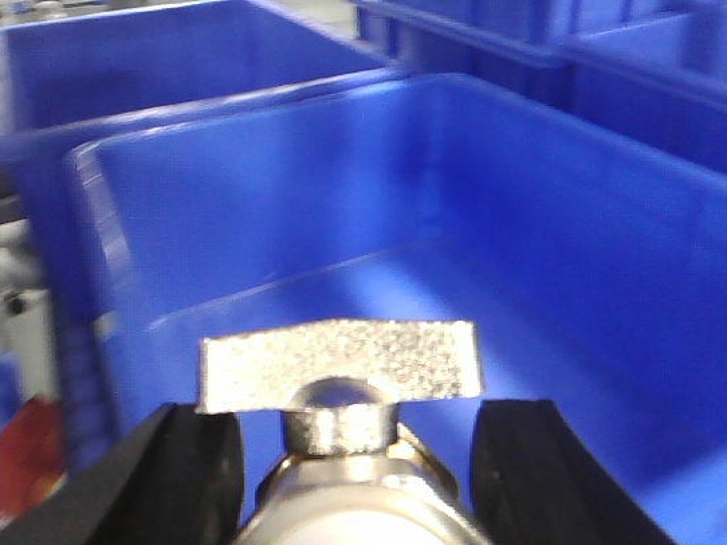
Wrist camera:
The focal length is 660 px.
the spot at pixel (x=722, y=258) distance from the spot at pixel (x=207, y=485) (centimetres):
35.5
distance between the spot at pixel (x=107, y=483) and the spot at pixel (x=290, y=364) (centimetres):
3.1
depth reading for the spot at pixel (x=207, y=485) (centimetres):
9.3
